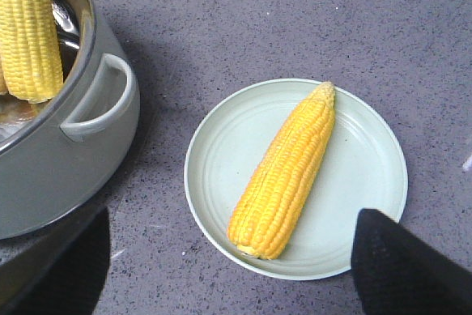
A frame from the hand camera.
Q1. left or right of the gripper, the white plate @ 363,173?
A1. right

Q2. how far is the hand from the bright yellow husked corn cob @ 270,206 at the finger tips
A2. about 20.9 cm

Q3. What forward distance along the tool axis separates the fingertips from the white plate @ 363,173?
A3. about 23.2 cm

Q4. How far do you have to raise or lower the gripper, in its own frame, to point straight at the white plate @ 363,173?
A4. 9.5 cm down

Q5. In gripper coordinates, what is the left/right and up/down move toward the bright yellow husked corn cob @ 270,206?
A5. 3.0 cm to the right and 9.9 cm down

